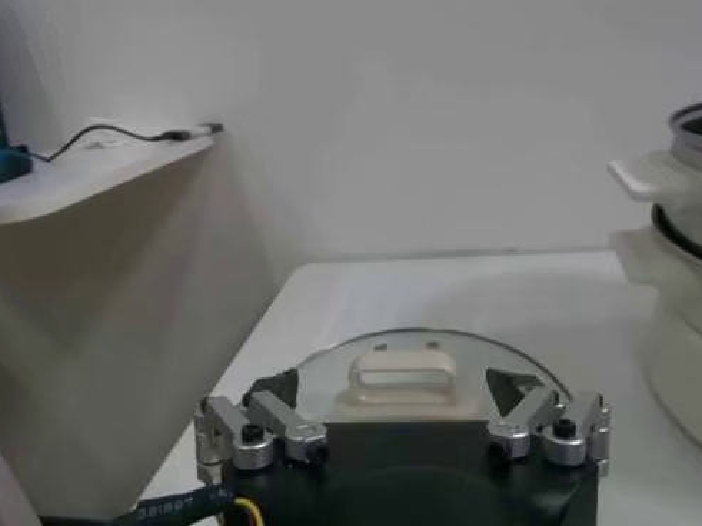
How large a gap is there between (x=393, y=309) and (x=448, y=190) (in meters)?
0.20

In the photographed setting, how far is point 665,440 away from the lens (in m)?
0.33

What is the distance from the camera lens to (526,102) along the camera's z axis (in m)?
0.59

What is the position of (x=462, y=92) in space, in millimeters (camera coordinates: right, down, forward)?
(143, -219, 598)

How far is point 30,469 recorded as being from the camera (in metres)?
1.08

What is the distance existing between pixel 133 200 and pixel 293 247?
26.6 centimetres

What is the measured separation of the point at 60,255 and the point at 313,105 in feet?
1.72

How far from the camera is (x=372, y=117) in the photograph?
0.63 metres

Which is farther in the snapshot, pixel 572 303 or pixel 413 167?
pixel 413 167

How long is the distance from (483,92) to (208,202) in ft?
1.41

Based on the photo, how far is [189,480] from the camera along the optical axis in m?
0.37

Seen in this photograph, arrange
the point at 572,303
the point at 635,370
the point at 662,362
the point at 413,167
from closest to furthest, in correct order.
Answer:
the point at 662,362 → the point at 635,370 → the point at 572,303 → the point at 413,167

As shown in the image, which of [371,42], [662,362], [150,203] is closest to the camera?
[662,362]

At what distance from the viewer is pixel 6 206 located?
0.40m

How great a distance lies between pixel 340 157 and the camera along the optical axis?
0.66m

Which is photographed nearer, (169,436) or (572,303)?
(572,303)

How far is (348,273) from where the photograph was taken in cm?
67.7

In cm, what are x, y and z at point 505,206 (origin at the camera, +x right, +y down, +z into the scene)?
(21.5, -7.9, 64.6)

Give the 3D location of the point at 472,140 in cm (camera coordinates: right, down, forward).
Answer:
(16.2, -16.2, 61.9)

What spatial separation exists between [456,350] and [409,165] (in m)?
0.29

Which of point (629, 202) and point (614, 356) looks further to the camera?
point (629, 202)

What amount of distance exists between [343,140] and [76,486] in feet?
3.31

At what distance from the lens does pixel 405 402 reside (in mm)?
361
